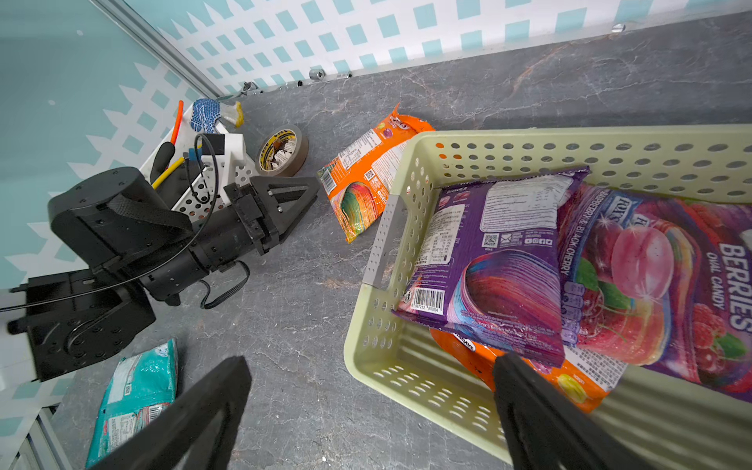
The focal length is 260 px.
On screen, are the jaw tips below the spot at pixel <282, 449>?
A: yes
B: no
B

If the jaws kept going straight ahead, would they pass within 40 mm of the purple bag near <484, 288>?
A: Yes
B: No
B

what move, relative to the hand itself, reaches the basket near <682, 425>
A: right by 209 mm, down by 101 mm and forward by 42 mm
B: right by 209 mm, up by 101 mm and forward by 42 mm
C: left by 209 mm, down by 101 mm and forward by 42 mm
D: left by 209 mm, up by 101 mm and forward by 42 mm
A

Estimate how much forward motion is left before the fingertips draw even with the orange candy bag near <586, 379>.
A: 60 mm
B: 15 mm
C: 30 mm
A

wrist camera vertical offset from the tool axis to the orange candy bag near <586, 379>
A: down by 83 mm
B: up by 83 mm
A

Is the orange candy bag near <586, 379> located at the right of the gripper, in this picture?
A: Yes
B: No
A

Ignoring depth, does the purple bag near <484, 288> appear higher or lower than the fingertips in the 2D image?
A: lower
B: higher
B

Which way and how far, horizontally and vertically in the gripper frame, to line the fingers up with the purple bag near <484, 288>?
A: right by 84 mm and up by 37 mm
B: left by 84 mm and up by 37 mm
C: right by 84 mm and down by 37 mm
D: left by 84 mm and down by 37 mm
C

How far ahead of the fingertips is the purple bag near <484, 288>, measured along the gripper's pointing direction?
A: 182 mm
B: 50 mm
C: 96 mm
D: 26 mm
C

